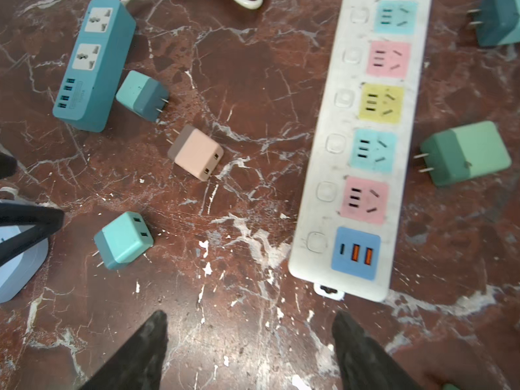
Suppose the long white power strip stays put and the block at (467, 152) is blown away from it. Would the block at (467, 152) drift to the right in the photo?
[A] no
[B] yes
[B]
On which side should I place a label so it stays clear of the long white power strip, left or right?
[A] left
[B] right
[A]
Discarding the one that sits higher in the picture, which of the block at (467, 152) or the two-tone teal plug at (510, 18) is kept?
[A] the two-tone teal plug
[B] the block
[B]
